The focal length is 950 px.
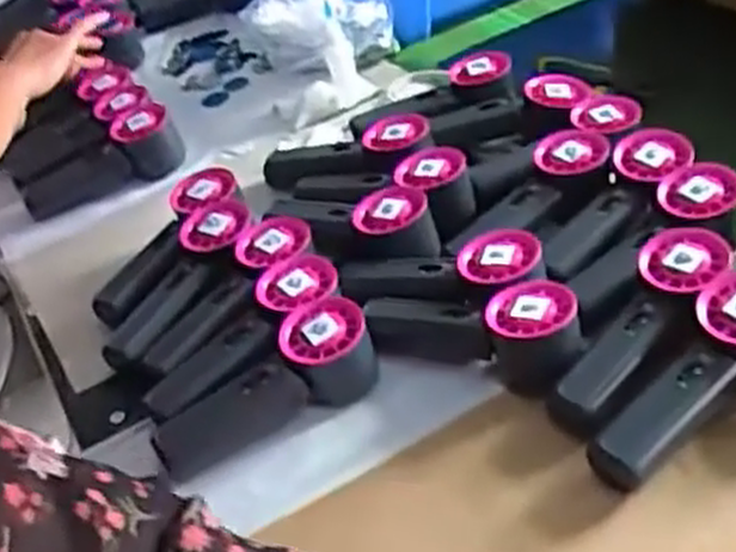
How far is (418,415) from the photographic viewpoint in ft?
2.041

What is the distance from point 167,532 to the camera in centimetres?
38.1

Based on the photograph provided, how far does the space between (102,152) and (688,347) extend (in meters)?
0.594

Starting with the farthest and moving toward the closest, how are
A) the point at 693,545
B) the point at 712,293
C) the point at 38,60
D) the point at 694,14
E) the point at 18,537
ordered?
the point at 694,14
the point at 38,60
the point at 712,293
the point at 693,545
the point at 18,537

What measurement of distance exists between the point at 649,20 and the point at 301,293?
0.611m

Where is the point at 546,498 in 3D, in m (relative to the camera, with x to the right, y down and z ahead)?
(0.104, 0.130, 0.553)

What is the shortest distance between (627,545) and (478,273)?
0.692 ft

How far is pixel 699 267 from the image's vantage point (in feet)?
1.973

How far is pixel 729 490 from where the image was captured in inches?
21.09

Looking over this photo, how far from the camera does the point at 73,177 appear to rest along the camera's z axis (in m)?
0.927

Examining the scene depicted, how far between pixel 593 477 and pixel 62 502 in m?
0.324

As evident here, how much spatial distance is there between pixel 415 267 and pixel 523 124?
0.737 ft

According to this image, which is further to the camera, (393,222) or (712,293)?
(393,222)

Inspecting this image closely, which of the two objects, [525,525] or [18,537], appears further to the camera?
[525,525]

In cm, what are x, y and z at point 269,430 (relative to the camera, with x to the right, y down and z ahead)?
(-6.5, 10.2, 62.7)

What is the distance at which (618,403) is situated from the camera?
1.823ft

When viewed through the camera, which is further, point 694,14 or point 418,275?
point 694,14

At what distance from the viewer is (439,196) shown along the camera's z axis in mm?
792

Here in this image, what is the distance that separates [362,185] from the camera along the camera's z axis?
0.798 m

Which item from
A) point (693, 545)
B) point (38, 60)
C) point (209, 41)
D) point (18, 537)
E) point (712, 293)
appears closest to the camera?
point (18, 537)

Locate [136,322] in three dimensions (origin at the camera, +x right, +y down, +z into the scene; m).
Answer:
(-0.174, 0.035, 0.721)

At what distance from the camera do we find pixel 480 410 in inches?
24.21

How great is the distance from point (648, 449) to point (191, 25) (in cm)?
86.5
